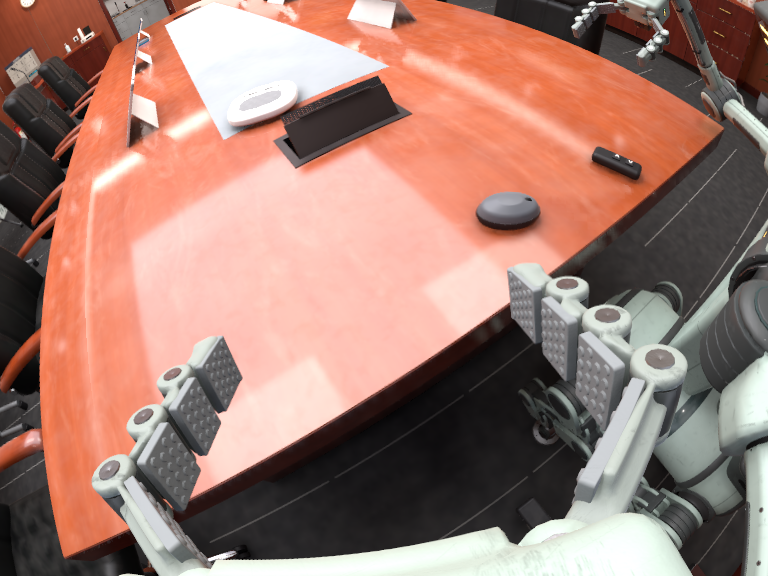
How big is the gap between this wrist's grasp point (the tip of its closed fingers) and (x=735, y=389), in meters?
0.330

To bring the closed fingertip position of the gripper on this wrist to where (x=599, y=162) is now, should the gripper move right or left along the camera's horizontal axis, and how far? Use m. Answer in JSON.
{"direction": "right", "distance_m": 0.386}

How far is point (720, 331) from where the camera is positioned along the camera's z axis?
0.835 ft

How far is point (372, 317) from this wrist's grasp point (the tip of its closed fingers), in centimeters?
32.7

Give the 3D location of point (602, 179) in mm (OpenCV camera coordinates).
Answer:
(372, -185, 558)

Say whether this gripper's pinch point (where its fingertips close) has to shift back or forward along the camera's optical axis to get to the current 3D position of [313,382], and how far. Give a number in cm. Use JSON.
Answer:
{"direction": "forward", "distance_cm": 28.8}

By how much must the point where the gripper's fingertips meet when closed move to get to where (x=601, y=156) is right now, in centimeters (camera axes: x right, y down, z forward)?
(38.7, -24.5, 41.4)

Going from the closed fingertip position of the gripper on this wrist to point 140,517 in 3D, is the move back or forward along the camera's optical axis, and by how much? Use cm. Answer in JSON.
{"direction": "back", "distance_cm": 8.6}

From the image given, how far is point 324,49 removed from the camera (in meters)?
1.037

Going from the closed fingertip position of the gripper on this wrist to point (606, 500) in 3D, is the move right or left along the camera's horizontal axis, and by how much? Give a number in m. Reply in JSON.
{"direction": "right", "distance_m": 0.047}

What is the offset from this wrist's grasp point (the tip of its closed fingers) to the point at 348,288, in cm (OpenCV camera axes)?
(-4.0, -1.5, 35.7)

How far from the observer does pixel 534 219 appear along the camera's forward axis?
512 millimetres

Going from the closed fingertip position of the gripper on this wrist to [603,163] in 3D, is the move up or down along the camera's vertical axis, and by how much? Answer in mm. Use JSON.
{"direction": "up", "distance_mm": 233}

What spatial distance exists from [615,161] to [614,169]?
0.57 inches

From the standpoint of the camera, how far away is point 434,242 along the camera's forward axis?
528 mm

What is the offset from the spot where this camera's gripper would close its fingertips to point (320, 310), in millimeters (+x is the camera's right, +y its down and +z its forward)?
(-76, 14, 343)

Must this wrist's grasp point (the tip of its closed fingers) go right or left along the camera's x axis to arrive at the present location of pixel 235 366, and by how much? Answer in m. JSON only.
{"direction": "left", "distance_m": 0.056}

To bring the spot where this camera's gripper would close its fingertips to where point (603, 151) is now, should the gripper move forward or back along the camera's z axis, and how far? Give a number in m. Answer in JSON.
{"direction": "forward", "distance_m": 0.420}

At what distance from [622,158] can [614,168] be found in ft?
0.093

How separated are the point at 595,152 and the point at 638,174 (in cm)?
8.7
